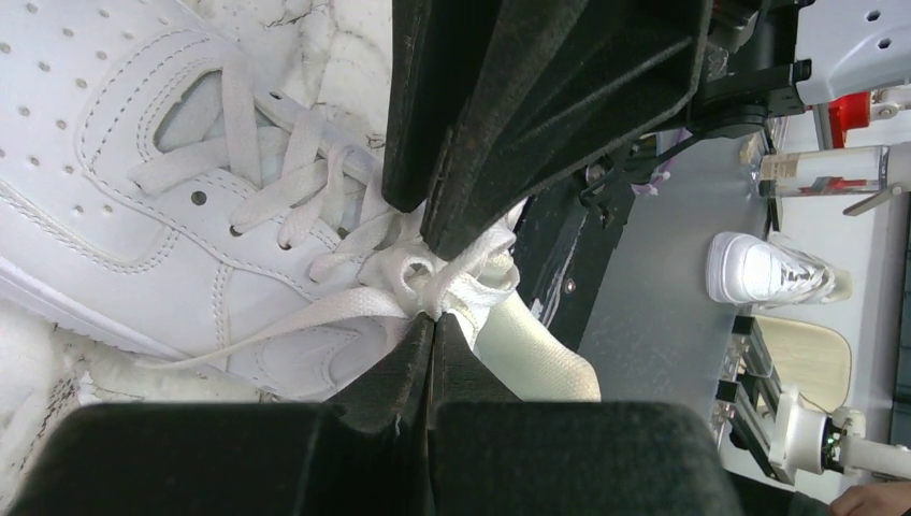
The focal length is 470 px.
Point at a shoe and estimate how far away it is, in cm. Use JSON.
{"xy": [206, 242], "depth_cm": 13.1}
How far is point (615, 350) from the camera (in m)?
0.453
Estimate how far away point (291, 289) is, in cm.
14.0
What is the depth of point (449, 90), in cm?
11.7
